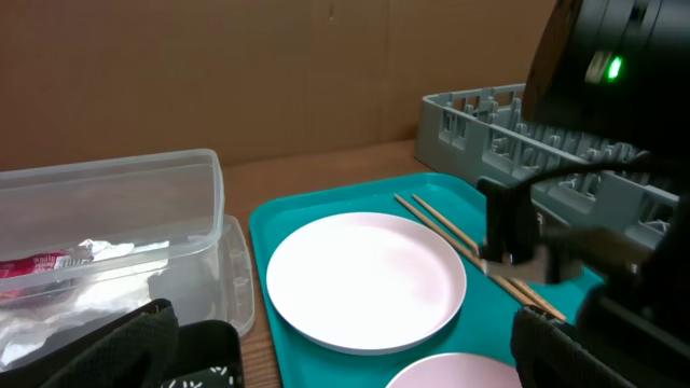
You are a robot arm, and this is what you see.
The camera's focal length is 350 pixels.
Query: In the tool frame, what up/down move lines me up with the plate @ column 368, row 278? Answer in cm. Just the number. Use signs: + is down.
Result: 15.4
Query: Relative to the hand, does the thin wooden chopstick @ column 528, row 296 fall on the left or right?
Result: right
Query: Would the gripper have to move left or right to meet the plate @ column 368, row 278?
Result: right
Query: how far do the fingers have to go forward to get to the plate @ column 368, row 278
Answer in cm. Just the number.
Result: 20.4
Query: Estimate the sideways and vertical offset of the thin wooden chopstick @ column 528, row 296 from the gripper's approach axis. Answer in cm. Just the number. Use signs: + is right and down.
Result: (17.0, 15.4)
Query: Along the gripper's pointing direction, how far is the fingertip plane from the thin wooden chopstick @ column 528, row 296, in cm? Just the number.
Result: 17.8
